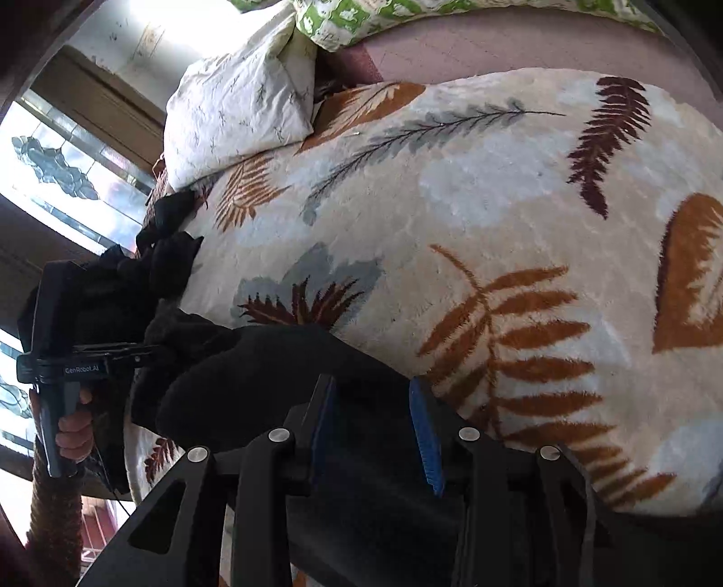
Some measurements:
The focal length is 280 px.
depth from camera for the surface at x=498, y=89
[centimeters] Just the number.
18.9
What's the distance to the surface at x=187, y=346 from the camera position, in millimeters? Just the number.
191
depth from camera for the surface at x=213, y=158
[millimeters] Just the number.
331
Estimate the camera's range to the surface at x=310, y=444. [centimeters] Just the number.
7.5
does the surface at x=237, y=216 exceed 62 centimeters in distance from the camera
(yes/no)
no
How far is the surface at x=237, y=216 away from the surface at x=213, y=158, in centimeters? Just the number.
14.3
